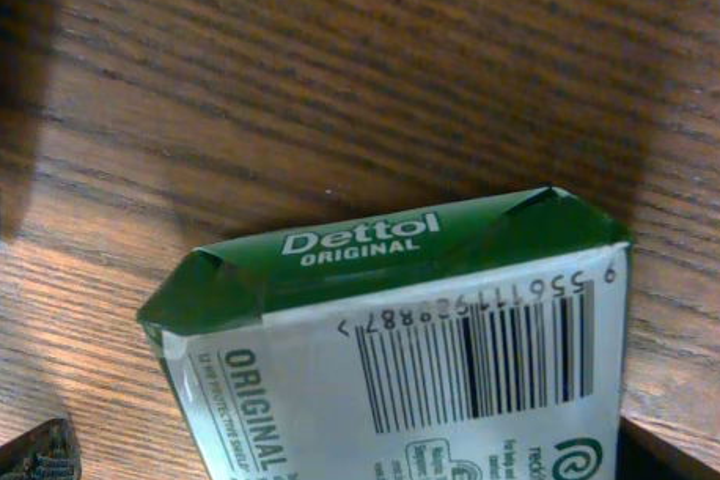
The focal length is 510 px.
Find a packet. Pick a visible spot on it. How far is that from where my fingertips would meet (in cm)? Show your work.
Where the fingertips would meet: at (319, 448), depth ≈ 9.5 cm
Packet: at (390, 347), depth ≈ 5.5 cm
Forward = object depth - fingertip depth = 5.5 - 9.5 = -4.0 cm
Right of the fingertips ≈ 0.8 cm
Down from the fingertips ≈ -2.6 cm
Straight-line distance = √(forward² + right² + down²) = √((-4.0)² + 0.8² + (-2.6)²) = 4.8 cm
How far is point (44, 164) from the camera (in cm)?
7.5
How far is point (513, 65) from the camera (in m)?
0.069
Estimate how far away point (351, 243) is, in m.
0.066
